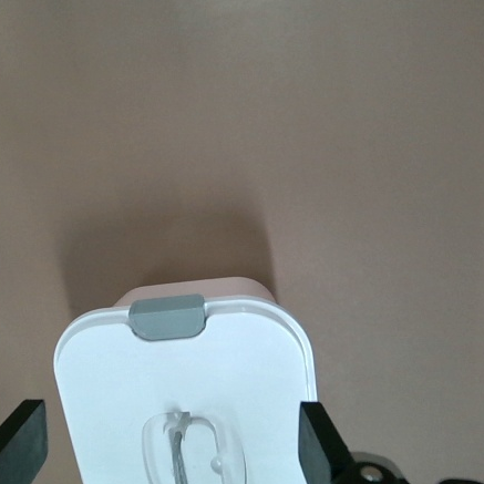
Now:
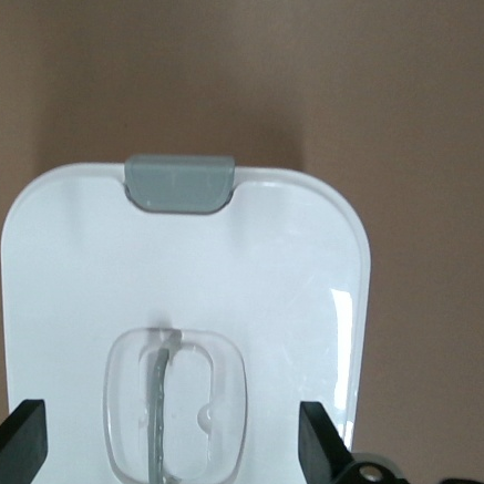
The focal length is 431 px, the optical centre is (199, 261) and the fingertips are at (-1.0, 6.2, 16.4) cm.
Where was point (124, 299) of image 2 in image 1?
[146, 397]
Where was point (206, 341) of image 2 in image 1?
[207, 415]
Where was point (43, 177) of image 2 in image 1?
[75, 323]
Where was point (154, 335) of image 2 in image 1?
[170, 416]
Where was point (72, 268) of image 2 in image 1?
[106, 382]
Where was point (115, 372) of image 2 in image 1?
[149, 442]
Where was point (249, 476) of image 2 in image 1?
out of view
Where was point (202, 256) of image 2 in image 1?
[193, 363]
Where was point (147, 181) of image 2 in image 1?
[146, 322]
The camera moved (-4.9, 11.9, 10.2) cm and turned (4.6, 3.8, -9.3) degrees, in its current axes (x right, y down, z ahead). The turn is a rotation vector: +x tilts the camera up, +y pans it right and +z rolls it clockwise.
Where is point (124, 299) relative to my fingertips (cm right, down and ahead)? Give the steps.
Match in image 1: (146, 397)
Lens distortion: small
With the camera's turn undone = (146, 397) rotated by (-4.6, -3.8, 9.3) degrees = (90, 425)
Shift in y = 425 - 299 = 126 px
Pixels from centre = 425 - 261 = 164 px
Depth = (focal length × move down - pixels from centre × move ahead) / shift = (431 × 11.9 - 164 × 10.2) / 126 = (5128.9 - 1672.8) / 126 = 3456.1 / 126 = 27.4 cm
Right of the camera = (x - centre x) × depth / focal length = (124 - 199) × 27.4 / 431 = -4.8 cm
Down from the camera = (y - centre y) × depth / focal length = (299 - 261) × 27.4 / 431 = 2.4 cm
From the fingertips = (right, down, depth) - fingertips = (-4.8, 2.4, 27.4) - (-1.0, 6.2, 16.4) = (-3.8, -3.8, 11.0) cm
Would closing now pinch that exact spot? no
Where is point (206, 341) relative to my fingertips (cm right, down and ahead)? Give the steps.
Match in image 1: (207, 415)
Lens distortion: small
With the camera's turn undone = (207, 415) rotated by (-4.6, -3.8, 9.3) degrees = (150, 453)
Shift in y = 453 - 341 = 112 px
Pixels from centre = 453 - 261 = 192 px
Depth = (focal length × move down - pixels from centre × move ahead) / shift = (431 × 11.9 - 192 × 10.2) / 112 = (5128.9 - 1958.4) / 112 = 3170.5 / 112 = 28.3 cm
Right of the camera = (x - centre x) × depth / focal length = (206 - 199) × 28.3 / 431 = 0.5 cm
Down from the camera = (y - centre y) × depth / focal length = (341 - 261) × 28.3 / 431 = 5.3 cm
From the fingertips = (right, down, depth) - fingertips = (0.5, 5.3, 28.3) - (-1.0, 6.2, 16.4) = (1.5, -0.9, 11.9) cm
Would closing now pinch that exact spot? no
